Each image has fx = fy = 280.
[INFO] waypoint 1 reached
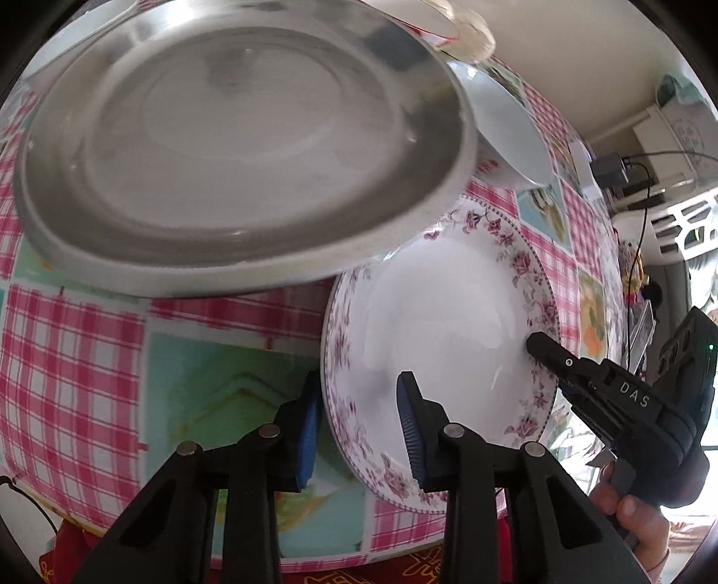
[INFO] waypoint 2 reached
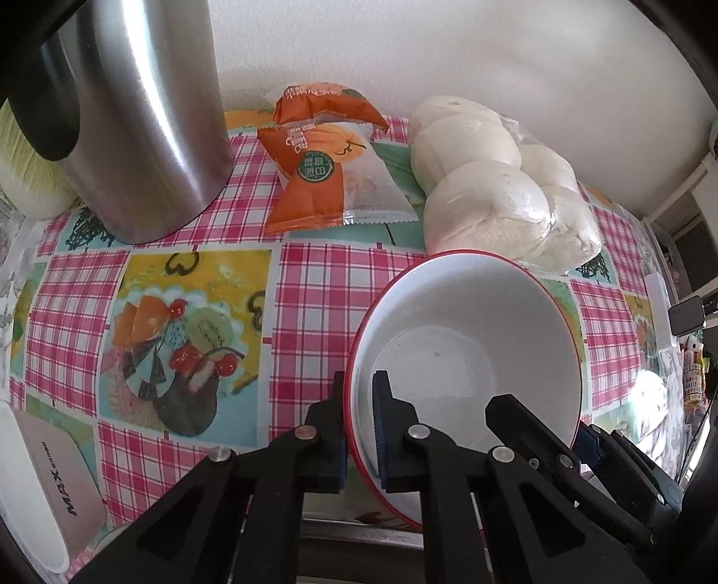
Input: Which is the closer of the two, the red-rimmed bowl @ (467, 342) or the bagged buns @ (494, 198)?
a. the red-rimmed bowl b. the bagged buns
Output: b
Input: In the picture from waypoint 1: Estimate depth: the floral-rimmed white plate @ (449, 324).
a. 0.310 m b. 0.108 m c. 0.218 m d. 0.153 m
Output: d
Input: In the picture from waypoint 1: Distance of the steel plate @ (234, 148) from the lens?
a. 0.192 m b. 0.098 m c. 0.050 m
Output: b
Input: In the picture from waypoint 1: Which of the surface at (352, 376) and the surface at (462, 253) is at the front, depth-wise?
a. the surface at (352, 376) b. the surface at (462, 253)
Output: a
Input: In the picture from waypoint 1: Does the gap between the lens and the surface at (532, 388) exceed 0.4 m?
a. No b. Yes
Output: a
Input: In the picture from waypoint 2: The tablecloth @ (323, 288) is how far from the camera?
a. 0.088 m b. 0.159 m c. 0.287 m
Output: b
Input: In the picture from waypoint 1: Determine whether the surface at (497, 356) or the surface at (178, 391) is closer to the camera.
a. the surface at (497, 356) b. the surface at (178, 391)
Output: b
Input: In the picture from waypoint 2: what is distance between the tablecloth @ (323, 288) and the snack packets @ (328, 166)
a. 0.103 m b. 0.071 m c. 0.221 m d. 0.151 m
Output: b
